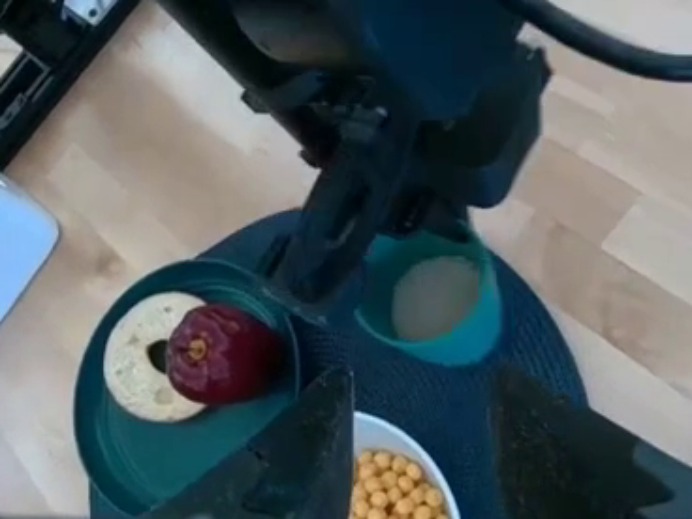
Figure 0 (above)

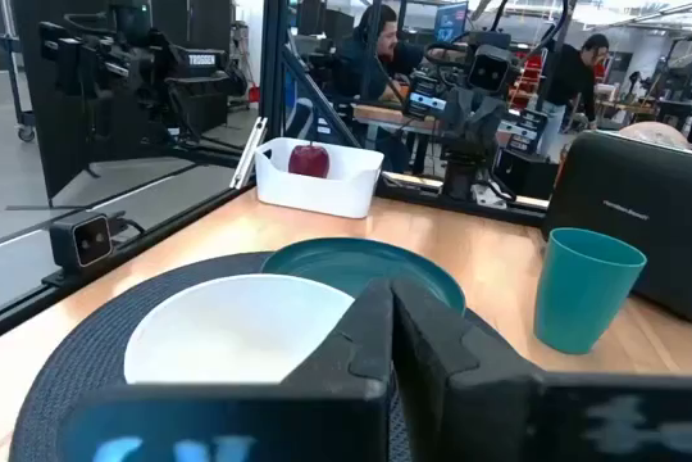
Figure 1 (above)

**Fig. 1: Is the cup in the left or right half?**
Right

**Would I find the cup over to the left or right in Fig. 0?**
Right

